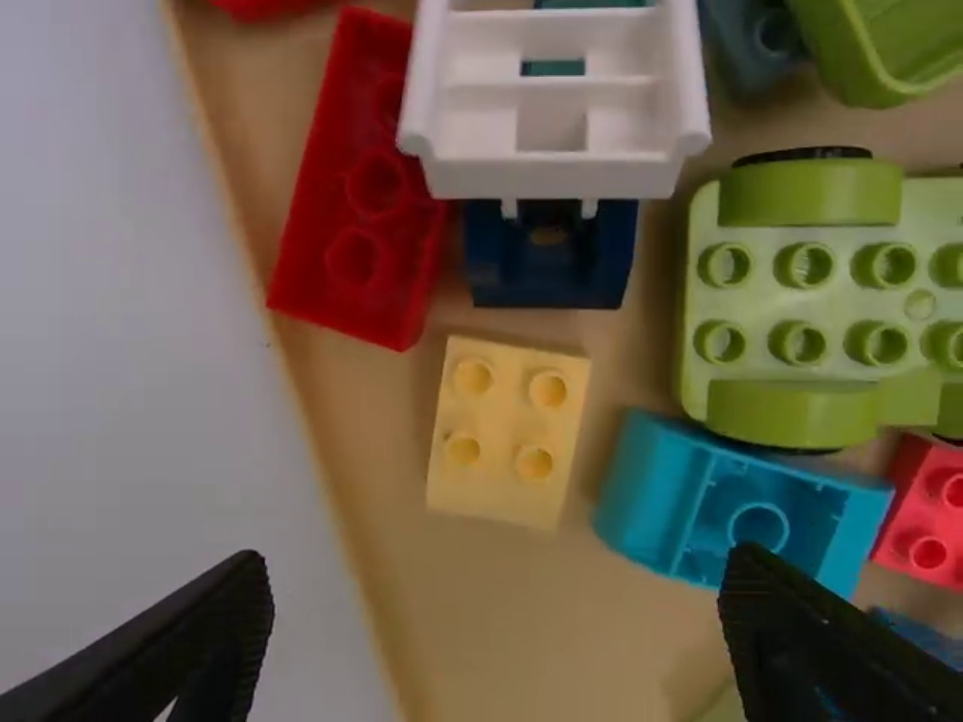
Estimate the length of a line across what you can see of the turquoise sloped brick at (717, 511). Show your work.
Real span ≈ 5.7 cm
Edges: (605, 479), (868, 555)
Span in pixels = √((868 − 605)² + (555 − 479)²) = 274 px
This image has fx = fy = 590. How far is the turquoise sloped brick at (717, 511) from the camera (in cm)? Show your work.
Distance from the camera = focal length × real span / span in pixels = 590 × 5.7 / 274 = 12.3 cm
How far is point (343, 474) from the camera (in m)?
0.15
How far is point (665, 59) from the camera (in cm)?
8.3
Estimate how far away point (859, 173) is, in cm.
10.8
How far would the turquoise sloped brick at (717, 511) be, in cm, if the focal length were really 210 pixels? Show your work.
Distance from the camera = focal length × real span / span in pixels = 210 × 5.7 / 274 = 4.4 cm
